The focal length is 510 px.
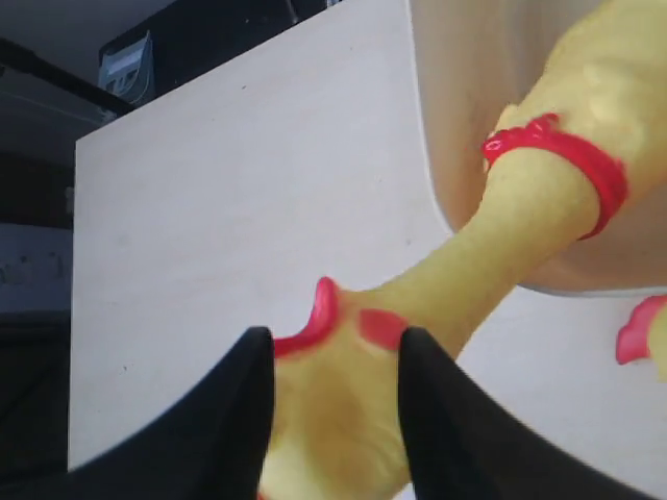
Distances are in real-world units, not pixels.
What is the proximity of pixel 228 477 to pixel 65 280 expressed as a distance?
1.34 metres

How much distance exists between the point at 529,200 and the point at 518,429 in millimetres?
105

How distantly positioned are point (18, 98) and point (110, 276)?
0.90 metres

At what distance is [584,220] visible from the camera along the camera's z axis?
0.17 m

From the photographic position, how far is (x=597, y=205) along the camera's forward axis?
0.17 m

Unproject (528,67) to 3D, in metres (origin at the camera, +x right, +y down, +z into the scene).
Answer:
(0.122, -0.099, 0.320)

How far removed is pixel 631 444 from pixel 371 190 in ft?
0.71

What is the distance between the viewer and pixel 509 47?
0.32 metres

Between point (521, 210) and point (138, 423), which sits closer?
point (521, 210)

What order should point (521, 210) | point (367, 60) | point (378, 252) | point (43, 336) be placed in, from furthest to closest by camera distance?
point (43, 336), point (367, 60), point (378, 252), point (521, 210)

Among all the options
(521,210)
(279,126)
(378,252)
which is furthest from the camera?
(279,126)

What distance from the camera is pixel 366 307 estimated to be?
0.14 m

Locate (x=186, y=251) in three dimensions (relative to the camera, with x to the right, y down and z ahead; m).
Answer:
(-0.132, 0.022, 0.465)

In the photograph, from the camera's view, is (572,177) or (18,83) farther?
(18,83)

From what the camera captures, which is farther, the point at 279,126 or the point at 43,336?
the point at 43,336

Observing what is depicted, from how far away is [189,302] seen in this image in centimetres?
45.2

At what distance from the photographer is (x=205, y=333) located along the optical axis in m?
0.43

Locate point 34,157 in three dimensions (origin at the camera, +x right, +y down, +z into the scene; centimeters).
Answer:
(-78.8, -18.3, 137.5)

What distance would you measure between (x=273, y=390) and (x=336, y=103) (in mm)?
317

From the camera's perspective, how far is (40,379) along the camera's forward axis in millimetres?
1300

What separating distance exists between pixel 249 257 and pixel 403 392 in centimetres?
32.6

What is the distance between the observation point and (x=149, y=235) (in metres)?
0.49

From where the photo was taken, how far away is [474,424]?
0.255 ft
